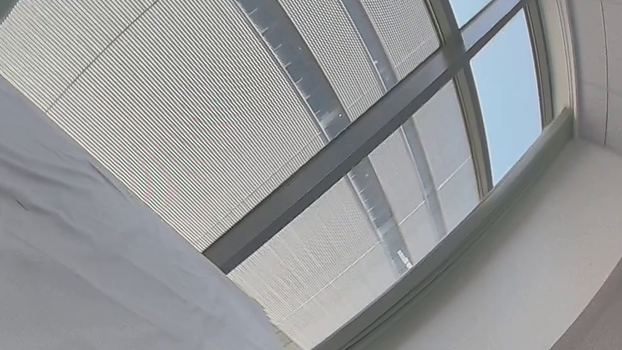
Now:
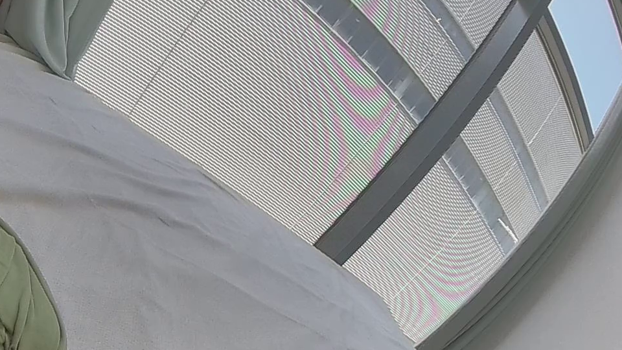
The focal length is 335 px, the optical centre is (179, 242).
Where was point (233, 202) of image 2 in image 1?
[119, 197]
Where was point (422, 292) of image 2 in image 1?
[306, 308]
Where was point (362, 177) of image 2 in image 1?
[258, 191]
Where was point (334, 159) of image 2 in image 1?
[232, 170]
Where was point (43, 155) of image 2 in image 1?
out of view
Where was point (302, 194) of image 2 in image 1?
[196, 200]
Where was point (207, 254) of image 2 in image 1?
[61, 241]
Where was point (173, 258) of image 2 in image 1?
[18, 240]
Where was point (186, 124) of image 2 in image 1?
[89, 113]
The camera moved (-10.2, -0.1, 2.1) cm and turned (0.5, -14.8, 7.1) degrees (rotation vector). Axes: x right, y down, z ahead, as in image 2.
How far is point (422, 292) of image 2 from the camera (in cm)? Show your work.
In image 1: (306, 308)
Lens distortion: too large to triangulate
Depth ≈ 155.8 cm
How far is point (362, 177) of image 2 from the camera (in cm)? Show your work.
In image 1: (258, 191)
Lens distortion: too large to triangulate
Depth ≈ 135.4 cm
